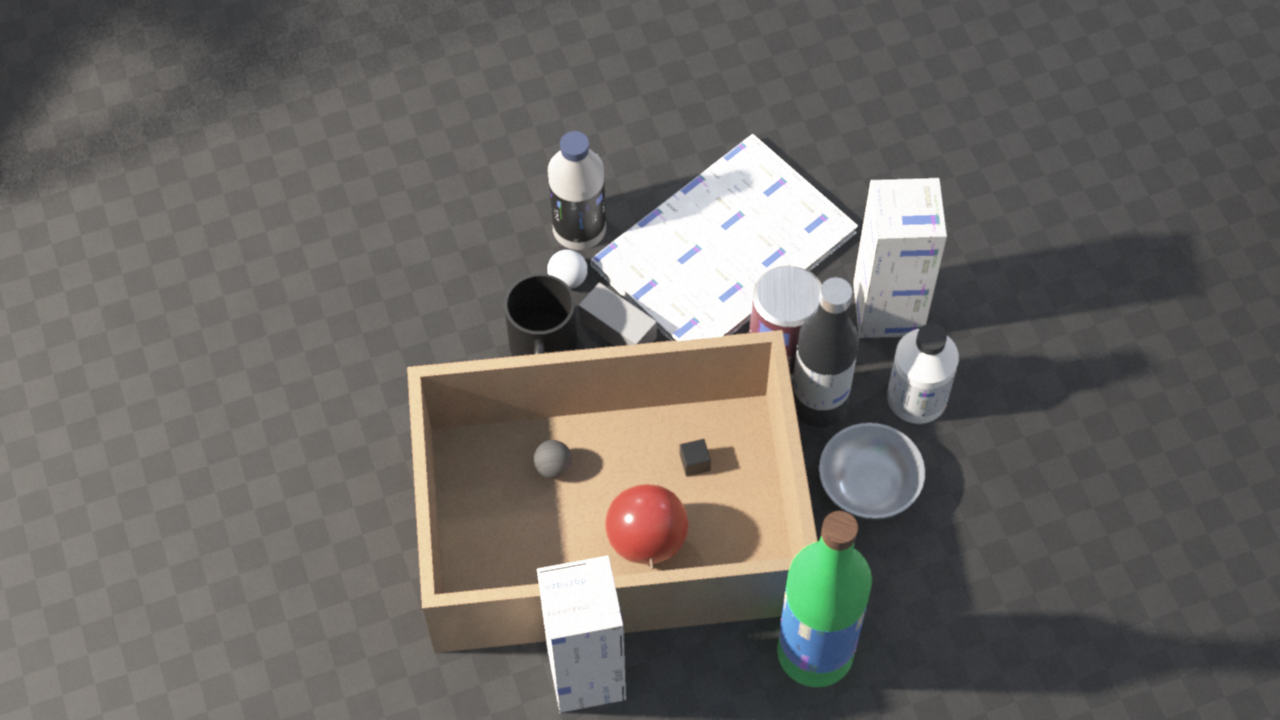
(1) Depth reading at the bottle at column 577, row 193? A rough figure will do. Reply in plain English.
Solution: Estimated at 2.1 metres.
(2) What's the 3D distance the book at column 722, row 243 to the ball at column 568, row 267? A rough figure will do. Reply in plain English.
Solution: Around 0.2 metres.
(3) How much is the distance from the bottle at column 577, row 193 to the surface at column 582, row 506? A rough figure will do. Reply in plain English.
Solution: The distance is about 0.3 metres.
(4) How much distance separates the camera from the ball at column 568, row 267? A rough figure will do. Reply in plain English.
Solution: It's 2.2 metres away.
(5) Please tell me the depth of the block at column 616, row 318 as seen from the camera. A rough figure will do. Reply in plain English.
Solution: Approximately 2.1 metres.
(6) Guess how far the surface at column 1118, row 250 is from the lens. A rough figure will do. Reply in plain English.
Solution: Its depth is about 2.2 metres.
